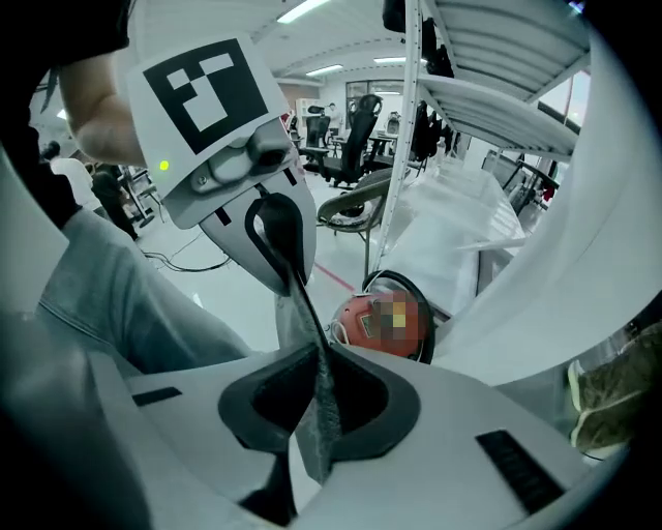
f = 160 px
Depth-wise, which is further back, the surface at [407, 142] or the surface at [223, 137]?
surface at [407, 142]
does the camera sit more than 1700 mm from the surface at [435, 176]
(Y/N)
N.
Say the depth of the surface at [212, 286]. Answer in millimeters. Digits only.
1070
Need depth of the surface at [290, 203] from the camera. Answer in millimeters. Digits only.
136
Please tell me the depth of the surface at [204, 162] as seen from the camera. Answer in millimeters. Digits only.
74
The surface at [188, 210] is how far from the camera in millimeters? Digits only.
82
